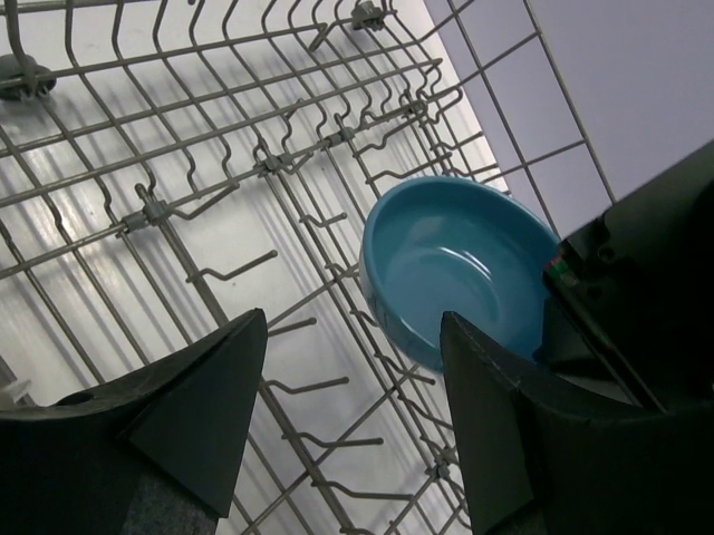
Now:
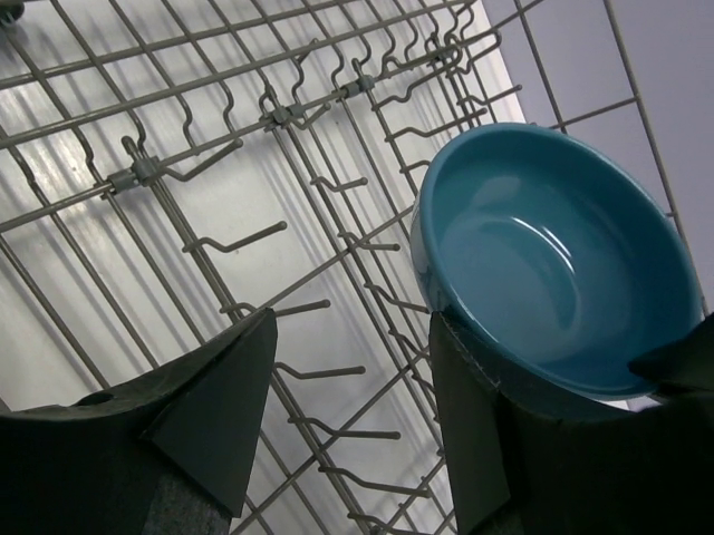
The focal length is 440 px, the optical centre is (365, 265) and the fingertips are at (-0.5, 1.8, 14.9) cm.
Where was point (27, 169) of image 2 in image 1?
[56, 213]
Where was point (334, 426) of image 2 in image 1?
[324, 439]
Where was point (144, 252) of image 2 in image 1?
[152, 283]
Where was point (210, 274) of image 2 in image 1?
[210, 302]
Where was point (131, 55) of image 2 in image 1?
[143, 116]
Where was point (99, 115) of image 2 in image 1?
[117, 166]
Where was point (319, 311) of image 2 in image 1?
[307, 331]
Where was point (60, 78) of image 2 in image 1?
[83, 137]
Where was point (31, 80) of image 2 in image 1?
[60, 140]
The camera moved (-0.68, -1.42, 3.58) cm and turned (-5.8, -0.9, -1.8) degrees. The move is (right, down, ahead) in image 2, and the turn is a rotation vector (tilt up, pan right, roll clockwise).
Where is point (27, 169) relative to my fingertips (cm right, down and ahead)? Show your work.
Match in image 1: (56, 213)
Lens distortion: small
With the camera's turn undone = (56, 213) rotated by (5.8, 0.9, 1.8) degrees = (63, 158)
Shift in x = 63 - 27 = 36 px
Pixels from centre = 63 - 365 = -302 px
Depth = (focal length · move right - pixels from centre · move ahead) / shift = (440 · (-0.68) - (-302) · 3.58) / 36 = (-299.2 - (-1081.16)) / 36 = 781.96 / 36 = 21.7 cm
Right of the camera ≈ -16.9 cm
Down from the camera ≈ -4.8 cm
Offset = (right, down, depth) - fingertips = (-16.9, -4.8, 21.7) - (-0.5, 1.8, 14.9) = (-16.4, -6.6, 6.8) cm
Would closing now pinch that exact spot? no
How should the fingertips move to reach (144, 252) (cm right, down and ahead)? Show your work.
Match in image 1: (152, 283)
Lens distortion: small
With the camera's turn undone = (152, 283) rotated by (5.8, 0.9, 1.8) degrees = (160, 232)
Shift in y = 232 - 252 = -20 px
Pixels from centre = 232 - 265 = -33 px
Depth = (focal length · move down - pixels from centre · move ahead) / shift = (440 · (-1.42) - (-33) · 3.58) / (-20) = (-624.8 - (-118.14)) / (-20) = -506.66 / (-20) = 25.3 cm
Right of the camera ≈ -12.8 cm
Down from the camera ≈ -0.7 cm
Offset = (right, down, depth) - fingertips = (-12.8, -0.7, 25.3) - (-0.5, 1.8, 14.9) = (-12.3, -2.5, 10.4) cm
Would closing now pinch that exact spot? no
